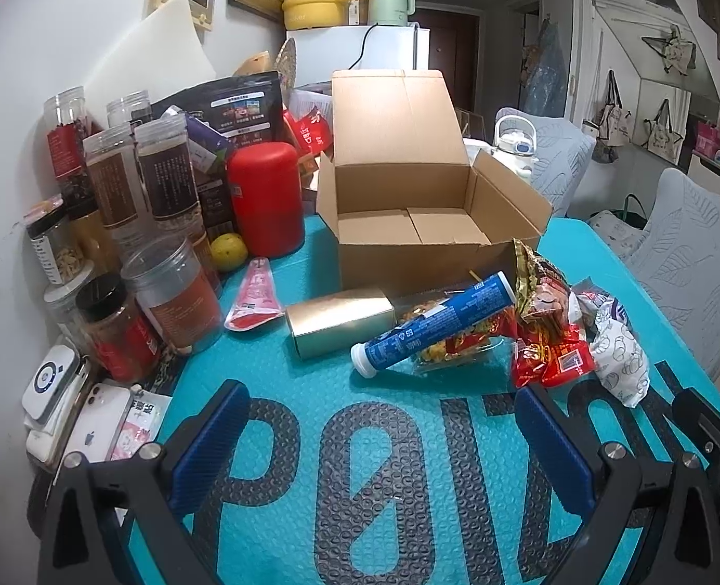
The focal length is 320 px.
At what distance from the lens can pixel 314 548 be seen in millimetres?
165

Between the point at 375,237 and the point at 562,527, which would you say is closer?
the point at 562,527

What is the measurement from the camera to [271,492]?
0.655 feet

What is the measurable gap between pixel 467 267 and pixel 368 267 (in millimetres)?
108

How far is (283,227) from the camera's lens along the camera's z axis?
1.416 feet

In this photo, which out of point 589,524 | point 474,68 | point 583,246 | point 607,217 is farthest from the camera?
point 474,68

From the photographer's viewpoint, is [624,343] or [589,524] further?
[624,343]

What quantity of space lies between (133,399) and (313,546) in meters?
0.23

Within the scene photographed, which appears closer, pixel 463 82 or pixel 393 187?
pixel 393 187

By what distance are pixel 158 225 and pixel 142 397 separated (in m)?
0.18

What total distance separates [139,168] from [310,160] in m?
0.30

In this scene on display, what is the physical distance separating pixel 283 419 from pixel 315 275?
0.693ft

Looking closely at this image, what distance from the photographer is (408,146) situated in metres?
0.49

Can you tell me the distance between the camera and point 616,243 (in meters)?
1.33

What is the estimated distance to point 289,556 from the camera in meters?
0.16

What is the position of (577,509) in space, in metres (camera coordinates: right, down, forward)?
(0.052, 0.054, 0.051)

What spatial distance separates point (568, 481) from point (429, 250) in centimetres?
27.1

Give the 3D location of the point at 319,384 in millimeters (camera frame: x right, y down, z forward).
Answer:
(-37, 84, 284)

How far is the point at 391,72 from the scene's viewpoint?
53.0cm

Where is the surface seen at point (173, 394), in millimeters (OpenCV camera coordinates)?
(-189, 102, 271)

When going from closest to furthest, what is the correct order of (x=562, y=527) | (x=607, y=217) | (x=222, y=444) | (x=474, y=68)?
(x=222, y=444) → (x=562, y=527) → (x=607, y=217) → (x=474, y=68)

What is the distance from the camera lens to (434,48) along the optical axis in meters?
2.93

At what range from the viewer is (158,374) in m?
0.29
